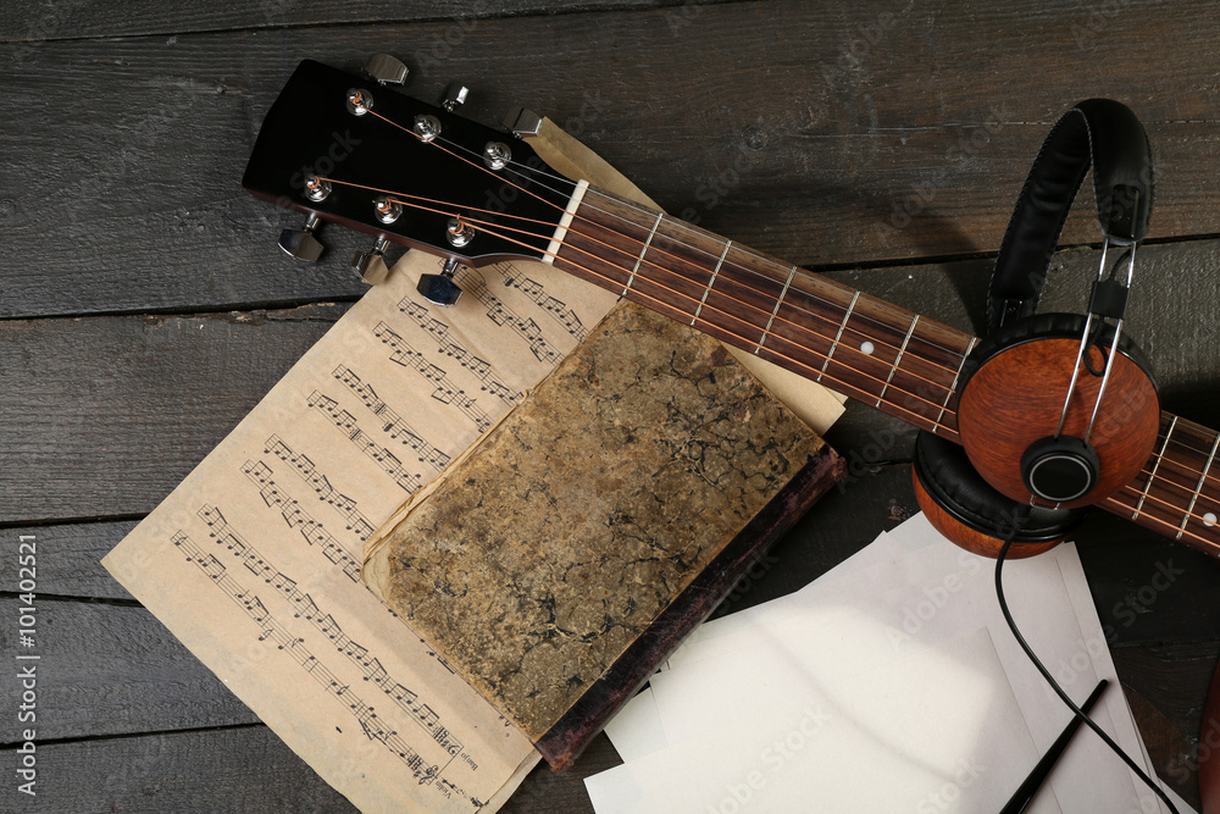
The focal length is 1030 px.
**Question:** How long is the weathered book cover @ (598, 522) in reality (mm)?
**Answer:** I make the weathered book cover @ (598, 522) about 215mm.

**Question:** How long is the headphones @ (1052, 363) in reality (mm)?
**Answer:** I make the headphones @ (1052, 363) about 181mm.

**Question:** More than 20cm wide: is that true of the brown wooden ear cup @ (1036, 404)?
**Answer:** No

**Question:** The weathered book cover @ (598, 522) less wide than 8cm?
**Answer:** No

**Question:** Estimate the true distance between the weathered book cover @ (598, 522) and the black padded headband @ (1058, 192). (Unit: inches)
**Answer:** Around 10.6in, point to point.

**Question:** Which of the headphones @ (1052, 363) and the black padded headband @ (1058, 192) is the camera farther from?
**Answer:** The black padded headband is the more distant one.

